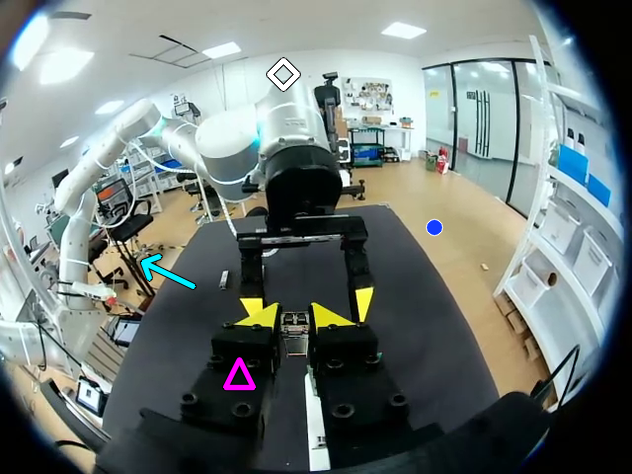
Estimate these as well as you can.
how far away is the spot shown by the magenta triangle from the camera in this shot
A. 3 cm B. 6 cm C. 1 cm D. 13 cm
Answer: B
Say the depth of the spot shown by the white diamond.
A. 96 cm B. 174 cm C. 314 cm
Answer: C
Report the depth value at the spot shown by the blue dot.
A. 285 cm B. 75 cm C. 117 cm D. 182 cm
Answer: D
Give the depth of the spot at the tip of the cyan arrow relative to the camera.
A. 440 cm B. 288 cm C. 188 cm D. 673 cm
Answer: C
